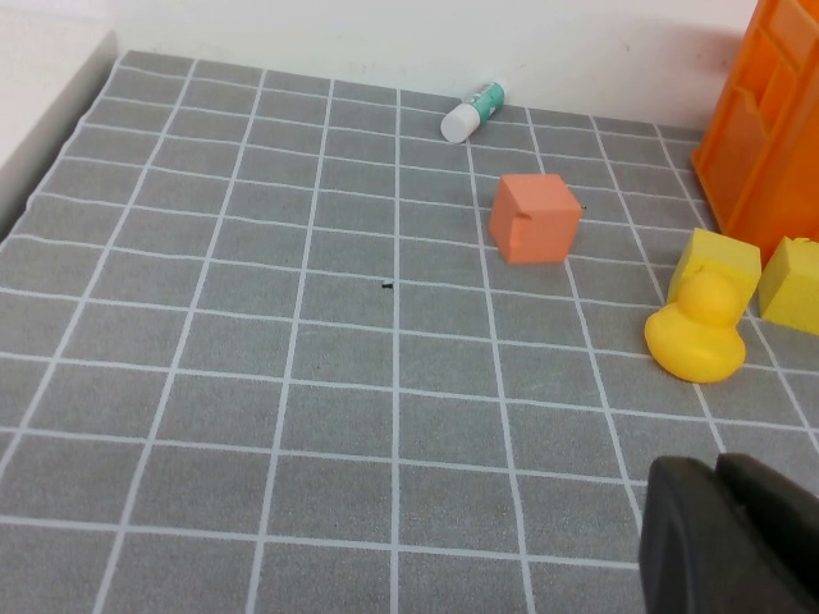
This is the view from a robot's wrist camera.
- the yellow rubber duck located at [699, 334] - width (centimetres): 5
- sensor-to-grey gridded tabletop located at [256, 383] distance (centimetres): 35
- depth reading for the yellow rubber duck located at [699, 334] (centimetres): 38
